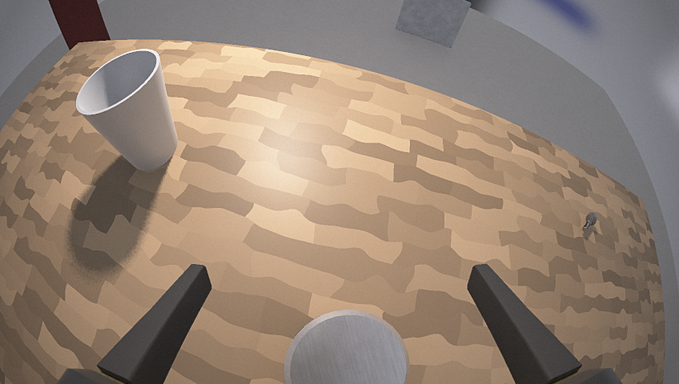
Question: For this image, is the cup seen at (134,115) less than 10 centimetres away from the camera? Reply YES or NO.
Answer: NO.

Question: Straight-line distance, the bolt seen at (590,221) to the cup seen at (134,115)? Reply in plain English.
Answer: About 54.4 centimetres.

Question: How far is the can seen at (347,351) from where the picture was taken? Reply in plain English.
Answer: It's about 15.5 centimetres away.

